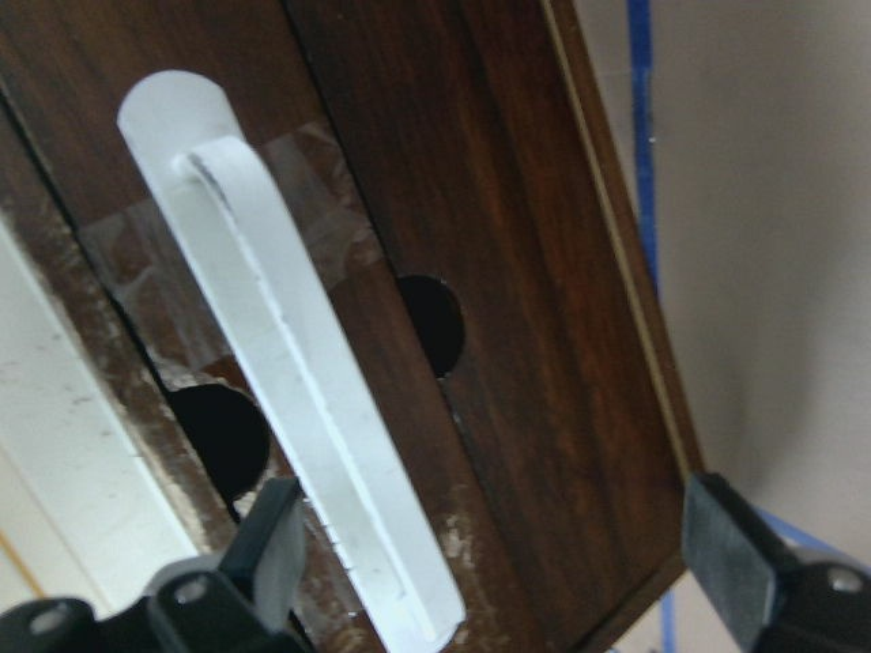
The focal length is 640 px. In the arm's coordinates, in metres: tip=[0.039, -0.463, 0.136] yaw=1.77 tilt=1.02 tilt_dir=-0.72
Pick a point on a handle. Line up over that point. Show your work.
Handle: at (210, 182)
Going straight down, the gripper lands at: (810, 257)
Offset right in the image: about -0.080 m
Offset up in the image: about 0.057 m
Image right, in the arm's axes = (cos(yaw), sin(yaw)) = (cos(1.77), sin(1.77)) = (-0.198, 0.980)
Image up, in the arm's axes = (-sin(yaw), cos(yaw)) = (-0.980, -0.198)
Move = offset right * image right + offset up * image up = -0.080 * (-0.198, 0.980) + 0.057 * (-0.980, -0.198) = (-0.040, -0.090) m
Goal = tip + move = (0.039, -0.463) + (-0.040, -0.090) = (-0.001, -0.553) m
Distance to move = sqrt((-0.040)^2 + (-0.090)^2) = 0.098 m
Lined up before the move (within 0.02 m)? 0.098 >= 0.02, so no
